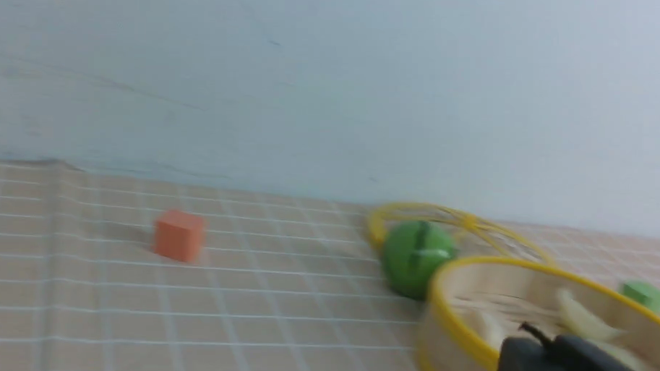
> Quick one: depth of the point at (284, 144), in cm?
79.4cm
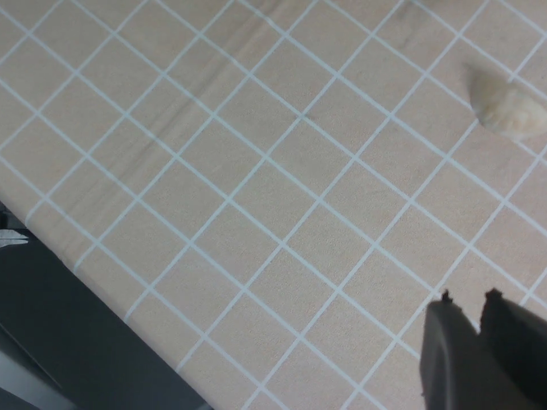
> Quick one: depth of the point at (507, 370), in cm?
9.3cm
